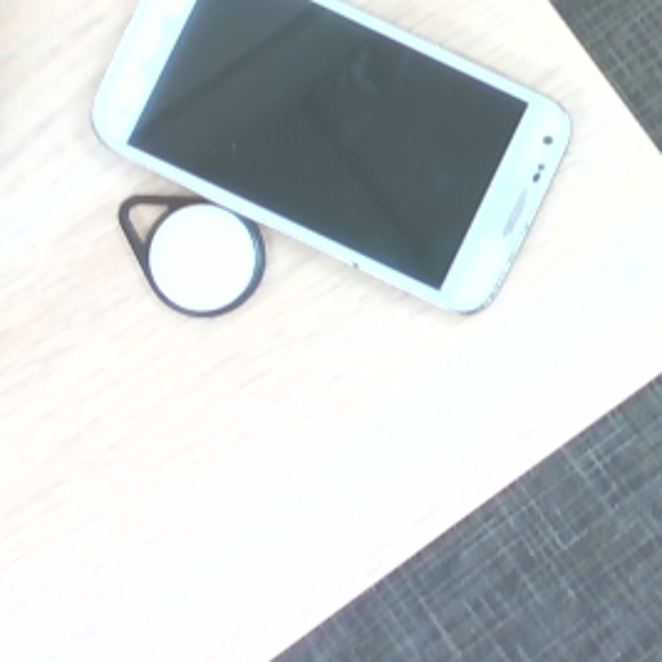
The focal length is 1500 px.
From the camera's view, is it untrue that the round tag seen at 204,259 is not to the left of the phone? Yes
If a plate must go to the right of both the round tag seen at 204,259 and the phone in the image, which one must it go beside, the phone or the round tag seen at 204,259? The phone
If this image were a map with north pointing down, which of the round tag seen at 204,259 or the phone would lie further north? The round tag
